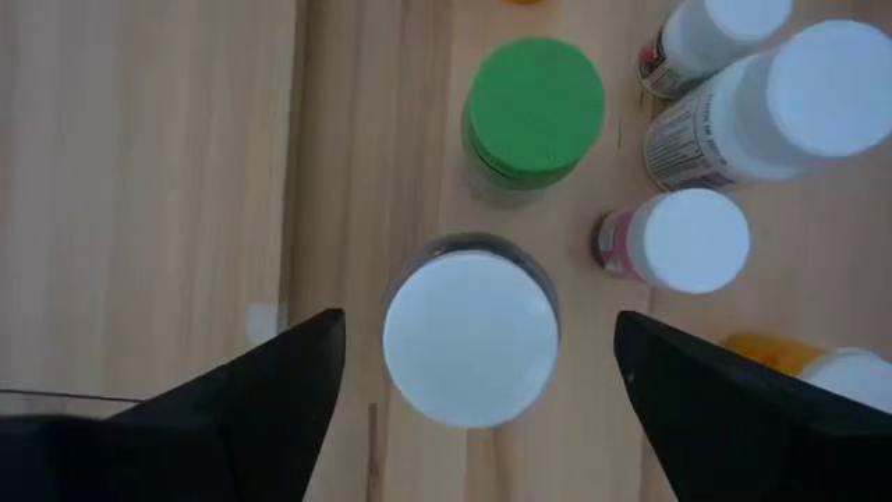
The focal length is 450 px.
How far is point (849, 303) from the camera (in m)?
0.234
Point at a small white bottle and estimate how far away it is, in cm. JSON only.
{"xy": [790, 112], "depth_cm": 14.1}
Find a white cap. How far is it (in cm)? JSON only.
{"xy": [471, 318], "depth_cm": 12.3}
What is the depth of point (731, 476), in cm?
7.1
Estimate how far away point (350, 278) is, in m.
0.243
